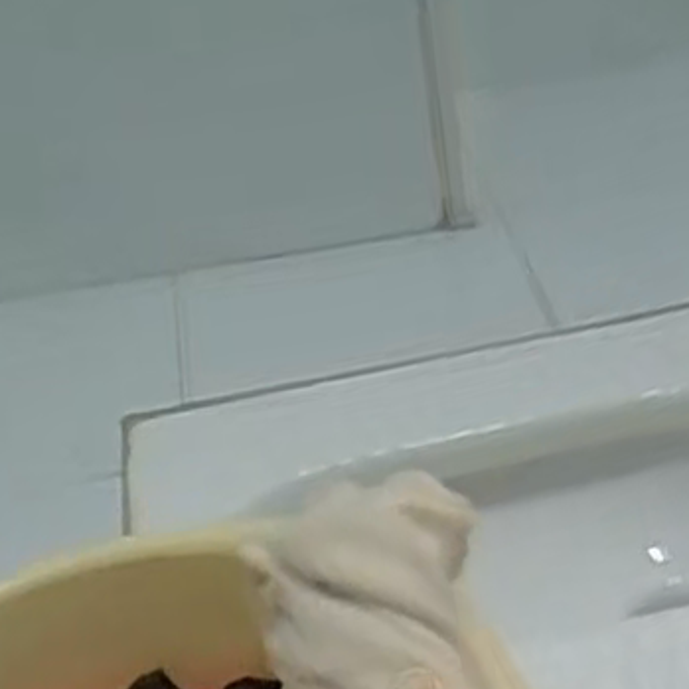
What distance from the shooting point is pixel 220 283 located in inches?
51.85

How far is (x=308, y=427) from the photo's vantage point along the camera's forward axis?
1.109 meters

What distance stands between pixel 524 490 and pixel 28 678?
45.8 centimetres

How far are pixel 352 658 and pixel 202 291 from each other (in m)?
0.784

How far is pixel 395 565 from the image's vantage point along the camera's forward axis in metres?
0.577

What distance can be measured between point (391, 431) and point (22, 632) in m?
0.509

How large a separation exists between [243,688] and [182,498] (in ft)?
1.473

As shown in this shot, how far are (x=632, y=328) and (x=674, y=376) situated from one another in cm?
5.4

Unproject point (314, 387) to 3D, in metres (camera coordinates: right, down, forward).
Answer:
(-0.024, 0.036, 1.106)

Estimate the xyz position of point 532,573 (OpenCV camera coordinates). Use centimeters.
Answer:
(13.4, 16.4, 95.6)

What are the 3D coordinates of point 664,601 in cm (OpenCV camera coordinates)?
(23.8, 19.1, 98.6)

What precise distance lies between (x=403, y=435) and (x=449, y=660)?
57.2 centimetres

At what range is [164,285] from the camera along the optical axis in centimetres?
127.2

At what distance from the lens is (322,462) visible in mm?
1121

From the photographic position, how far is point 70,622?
66.4cm

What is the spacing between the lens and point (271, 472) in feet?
3.688

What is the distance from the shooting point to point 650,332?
107.8cm

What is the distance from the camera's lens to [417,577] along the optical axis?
577 millimetres
